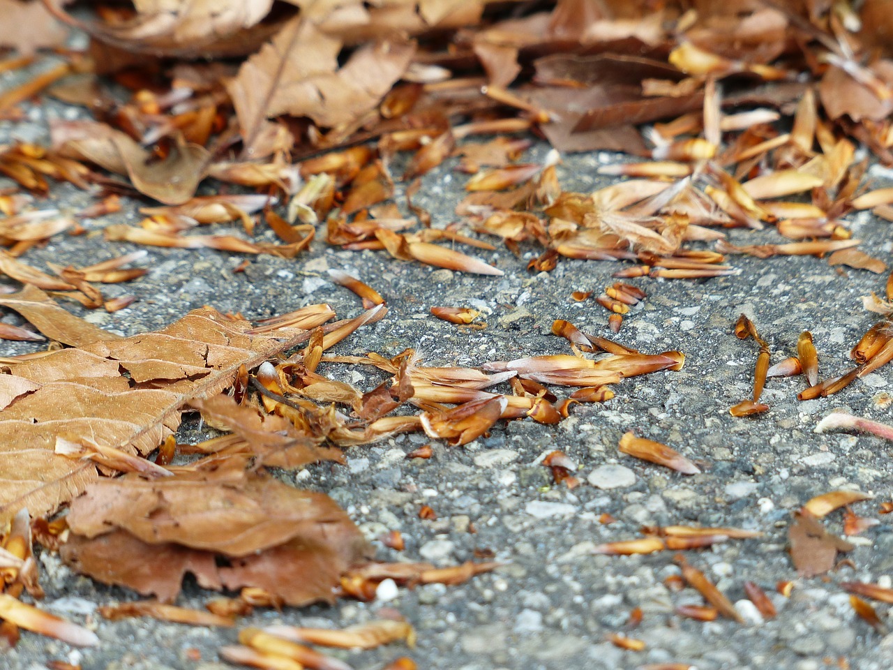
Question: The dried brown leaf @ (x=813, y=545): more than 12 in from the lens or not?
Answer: no

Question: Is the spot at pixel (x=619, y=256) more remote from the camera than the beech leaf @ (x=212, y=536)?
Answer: yes

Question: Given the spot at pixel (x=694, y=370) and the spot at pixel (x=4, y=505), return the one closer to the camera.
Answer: the spot at pixel (x=4, y=505)

